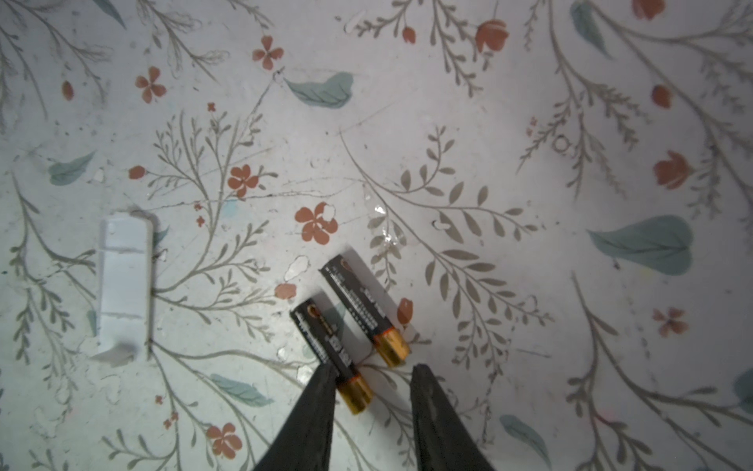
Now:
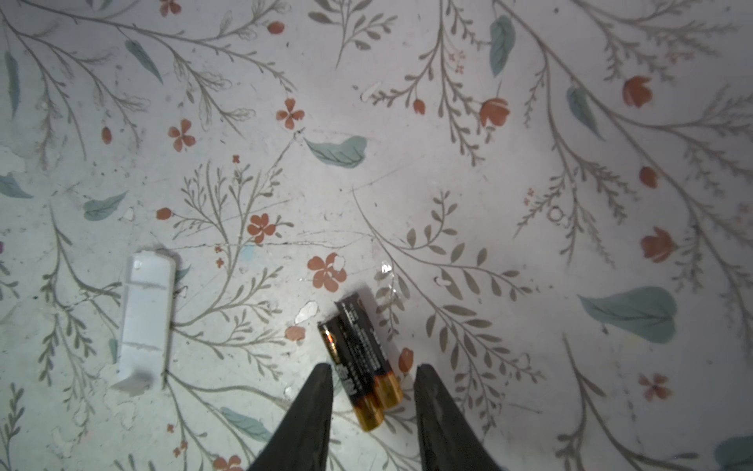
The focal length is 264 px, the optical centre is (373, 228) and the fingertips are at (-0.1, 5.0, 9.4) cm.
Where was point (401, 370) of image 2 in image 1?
[401, 323]
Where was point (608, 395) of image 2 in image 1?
[620, 333]
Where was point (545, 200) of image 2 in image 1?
[549, 129]
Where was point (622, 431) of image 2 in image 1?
[635, 370]
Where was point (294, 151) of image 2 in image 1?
[274, 94]
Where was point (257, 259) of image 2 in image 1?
[241, 215]
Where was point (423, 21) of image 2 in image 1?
out of view
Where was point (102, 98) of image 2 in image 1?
[60, 49]
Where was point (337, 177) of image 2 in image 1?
[322, 119]
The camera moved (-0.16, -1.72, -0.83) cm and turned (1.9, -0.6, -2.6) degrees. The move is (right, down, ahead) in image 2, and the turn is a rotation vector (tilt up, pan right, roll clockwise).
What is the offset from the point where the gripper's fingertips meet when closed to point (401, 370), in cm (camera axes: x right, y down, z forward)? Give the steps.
Same point in image 1: (401, 323)
Lens distortion: small, but non-square pixels can throw off triangulation
Depth ≈ 11.0 cm
Right of the camera ≈ 1.2 cm
Down from the camera ≈ 5.6 cm
Offset = (right, down, depth) - fingertips = (1.2, 5.6, 11.0) - (-0.1, 5.0, 9.4) = (1.3, 0.6, 1.6) cm
Between the fingers? maybe
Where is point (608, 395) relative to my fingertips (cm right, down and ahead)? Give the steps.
Same point in image 1: (620, 333)
Lens distortion: small, but non-square pixels can throw off triangulation
Depth ≈ 10.0 cm
Right of the camera ≈ 8.9 cm
Down from the camera ≈ 5.9 cm
Offset = (right, down, depth) - fingertips = (8.9, 5.9, 10.0) - (-0.1, 5.0, 9.4) = (9.0, 0.9, 0.6) cm
Between the fingers? no
